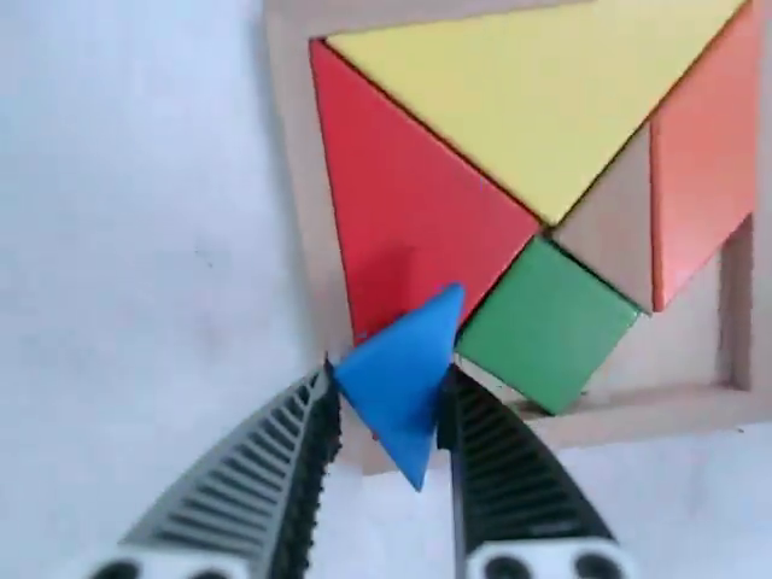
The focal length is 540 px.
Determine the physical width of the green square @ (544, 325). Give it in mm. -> About 35 millimetres.
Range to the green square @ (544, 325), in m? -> I'd estimate 0.14 metres.
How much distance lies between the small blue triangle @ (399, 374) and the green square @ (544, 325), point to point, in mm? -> About 45 millimetres apart.
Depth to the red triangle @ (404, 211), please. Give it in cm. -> I'd say 13 centimetres.
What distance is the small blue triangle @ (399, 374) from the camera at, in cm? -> About 12 centimetres.
